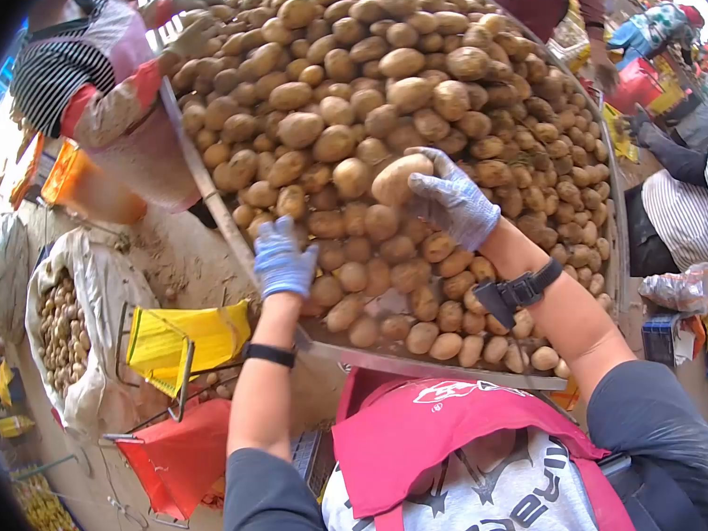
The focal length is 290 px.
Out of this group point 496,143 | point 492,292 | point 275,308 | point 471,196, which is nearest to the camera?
point 471,196

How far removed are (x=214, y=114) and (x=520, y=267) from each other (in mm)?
581

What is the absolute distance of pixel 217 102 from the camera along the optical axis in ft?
1.494

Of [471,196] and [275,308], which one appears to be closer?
[471,196]

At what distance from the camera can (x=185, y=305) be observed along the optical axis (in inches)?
53.80

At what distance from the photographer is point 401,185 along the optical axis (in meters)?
0.321

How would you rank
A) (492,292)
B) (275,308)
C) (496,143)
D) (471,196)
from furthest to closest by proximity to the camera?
(496,143)
(275,308)
(492,292)
(471,196)

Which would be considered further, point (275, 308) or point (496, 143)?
point (496, 143)

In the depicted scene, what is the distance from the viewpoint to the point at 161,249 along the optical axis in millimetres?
1411

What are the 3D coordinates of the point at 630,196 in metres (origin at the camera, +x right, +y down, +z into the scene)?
(0.769, -0.202, 0.514)

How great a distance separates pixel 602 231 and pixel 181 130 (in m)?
1.056

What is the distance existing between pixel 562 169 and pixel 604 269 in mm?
304

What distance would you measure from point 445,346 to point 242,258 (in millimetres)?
388

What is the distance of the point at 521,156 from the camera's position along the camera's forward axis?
1.588 feet

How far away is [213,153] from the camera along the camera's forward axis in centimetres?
50.6

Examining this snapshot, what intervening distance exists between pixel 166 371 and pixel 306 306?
24.70 inches

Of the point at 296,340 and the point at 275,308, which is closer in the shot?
the point at 275,308

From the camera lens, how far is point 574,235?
1.692 feet

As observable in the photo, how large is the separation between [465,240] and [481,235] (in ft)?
0.075

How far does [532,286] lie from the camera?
27.4cm

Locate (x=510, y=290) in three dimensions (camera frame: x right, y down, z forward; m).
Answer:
(0.182, 0.029, 0.303)

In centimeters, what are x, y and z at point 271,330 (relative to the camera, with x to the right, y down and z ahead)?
(-10.8, 8.2, 35.4)

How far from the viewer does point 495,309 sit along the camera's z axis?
0.326 meters
